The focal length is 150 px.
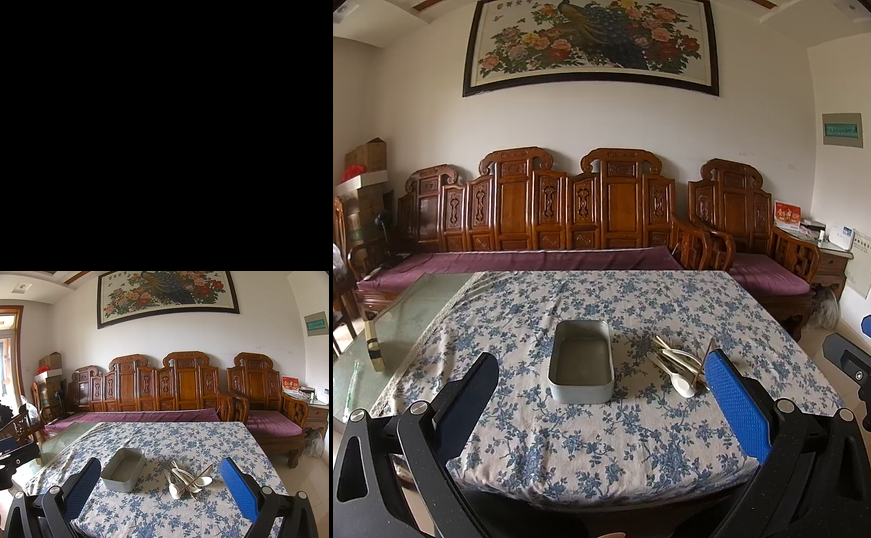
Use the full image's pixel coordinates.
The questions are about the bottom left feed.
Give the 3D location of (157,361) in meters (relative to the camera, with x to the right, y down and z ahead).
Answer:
(-0.076, -0.512, 1.698)

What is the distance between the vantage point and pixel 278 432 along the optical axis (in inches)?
35.19

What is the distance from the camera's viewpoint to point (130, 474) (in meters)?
0.516

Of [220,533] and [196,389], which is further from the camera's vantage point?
[196,389]

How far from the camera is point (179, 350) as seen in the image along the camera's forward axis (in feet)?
5.309

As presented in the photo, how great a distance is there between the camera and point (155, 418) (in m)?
1.415

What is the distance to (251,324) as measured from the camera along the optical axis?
1346 millimetres

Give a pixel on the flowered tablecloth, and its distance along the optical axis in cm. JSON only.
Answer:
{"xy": [162, 524], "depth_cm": 29.8}

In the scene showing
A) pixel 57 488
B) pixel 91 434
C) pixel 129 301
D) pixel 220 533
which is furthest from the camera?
pixel 129 301

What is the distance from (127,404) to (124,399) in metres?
0.075

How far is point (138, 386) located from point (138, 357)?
1.174 feet

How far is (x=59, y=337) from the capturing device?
6.030 ft

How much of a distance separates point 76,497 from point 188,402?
157.3 cm

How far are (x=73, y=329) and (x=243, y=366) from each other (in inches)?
96.32

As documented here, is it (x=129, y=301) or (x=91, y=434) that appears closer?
(x=91, y=434)

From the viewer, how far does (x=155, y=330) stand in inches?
63.32

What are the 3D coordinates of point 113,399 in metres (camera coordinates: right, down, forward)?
(-0.639, -0.071, 1.785)

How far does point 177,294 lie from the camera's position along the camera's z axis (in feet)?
4.625
